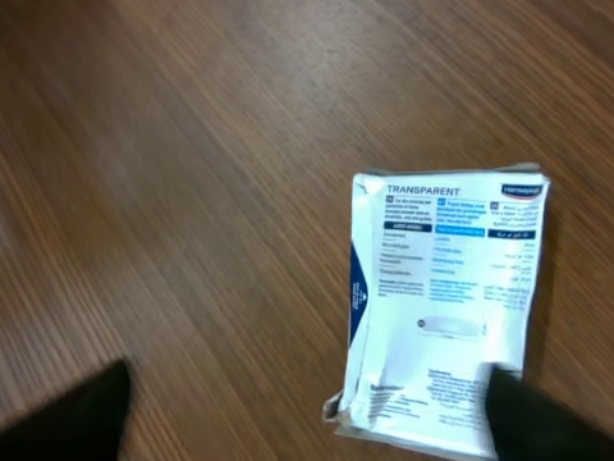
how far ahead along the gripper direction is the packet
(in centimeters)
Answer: ~6.9 cm
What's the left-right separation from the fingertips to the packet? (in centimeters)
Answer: right 5.6 cm
